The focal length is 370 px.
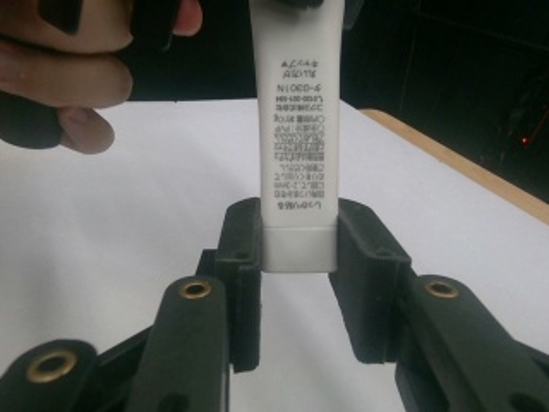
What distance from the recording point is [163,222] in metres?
0.254

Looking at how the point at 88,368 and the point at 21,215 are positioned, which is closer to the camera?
the point at 88,368

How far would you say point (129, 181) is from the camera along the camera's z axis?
28.4 centimetres

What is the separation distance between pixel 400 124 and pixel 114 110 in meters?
0.408

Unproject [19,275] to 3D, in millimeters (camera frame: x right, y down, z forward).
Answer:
(-137, 37, 193)

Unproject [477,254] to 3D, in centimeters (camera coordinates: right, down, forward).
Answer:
(15.8, 3.8, 29.7)

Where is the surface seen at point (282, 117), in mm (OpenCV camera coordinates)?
(2, -21, 89)

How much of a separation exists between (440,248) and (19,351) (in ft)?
0.914

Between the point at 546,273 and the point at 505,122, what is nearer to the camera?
the point at 546,273

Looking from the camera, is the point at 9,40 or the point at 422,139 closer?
the point at 9,40

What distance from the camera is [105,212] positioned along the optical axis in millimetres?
250

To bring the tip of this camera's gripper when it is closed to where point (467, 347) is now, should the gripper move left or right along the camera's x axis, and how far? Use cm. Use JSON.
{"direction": "right", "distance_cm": 2.4}

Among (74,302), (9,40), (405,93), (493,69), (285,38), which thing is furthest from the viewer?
(405,93)

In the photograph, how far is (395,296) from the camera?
0.072 metres

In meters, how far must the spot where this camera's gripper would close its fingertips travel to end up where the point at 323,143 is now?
0.033

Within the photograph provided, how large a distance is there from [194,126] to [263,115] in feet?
1.047

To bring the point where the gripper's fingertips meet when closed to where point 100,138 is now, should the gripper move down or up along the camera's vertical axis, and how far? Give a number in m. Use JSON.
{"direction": "up", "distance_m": 0.037}

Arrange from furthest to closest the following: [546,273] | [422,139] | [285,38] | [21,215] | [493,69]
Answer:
[493,69] → [422,139] → [546,273] → [21,215] → [285,38]

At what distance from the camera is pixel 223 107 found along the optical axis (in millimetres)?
454

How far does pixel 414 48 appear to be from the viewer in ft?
4.330

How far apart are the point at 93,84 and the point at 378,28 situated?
1291mm

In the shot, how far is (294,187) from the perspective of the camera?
0.284 ft

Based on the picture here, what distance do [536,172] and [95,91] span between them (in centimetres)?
209.7

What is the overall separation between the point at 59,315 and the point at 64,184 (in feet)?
0.394

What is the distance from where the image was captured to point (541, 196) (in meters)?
1.774

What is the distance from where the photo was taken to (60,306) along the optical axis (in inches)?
7.22

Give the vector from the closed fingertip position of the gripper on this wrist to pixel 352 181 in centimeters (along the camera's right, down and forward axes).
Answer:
(7.0, -3.0, 24.5)
